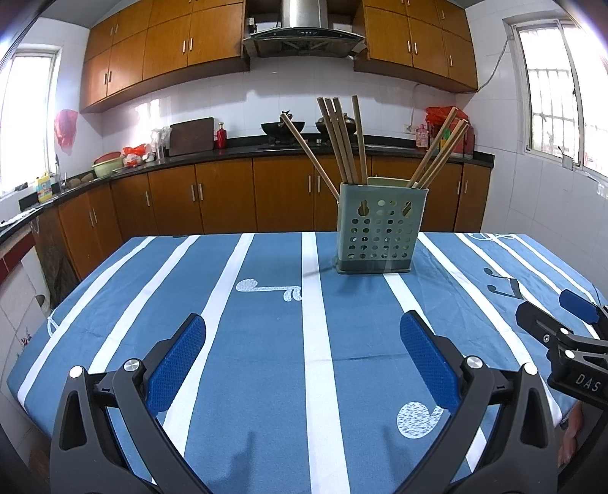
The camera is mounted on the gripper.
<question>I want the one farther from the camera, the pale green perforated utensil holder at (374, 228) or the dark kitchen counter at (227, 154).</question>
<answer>the dark kitchen counter</answer>
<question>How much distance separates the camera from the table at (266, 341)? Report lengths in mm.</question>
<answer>about 244mm</answer>
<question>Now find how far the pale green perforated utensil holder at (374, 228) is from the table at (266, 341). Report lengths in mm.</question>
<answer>about 216mm</answer>
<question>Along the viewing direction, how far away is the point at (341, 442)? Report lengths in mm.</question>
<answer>about 139mm</answer>
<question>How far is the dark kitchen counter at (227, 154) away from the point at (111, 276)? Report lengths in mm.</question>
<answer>about 1158mm</answer>
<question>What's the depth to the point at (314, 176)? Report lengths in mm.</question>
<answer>about 1419mm</answer>
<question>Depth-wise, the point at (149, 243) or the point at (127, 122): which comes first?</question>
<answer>the point at (149, 243)</answer>
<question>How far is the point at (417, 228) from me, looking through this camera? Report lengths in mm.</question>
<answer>about 334mm</answer>
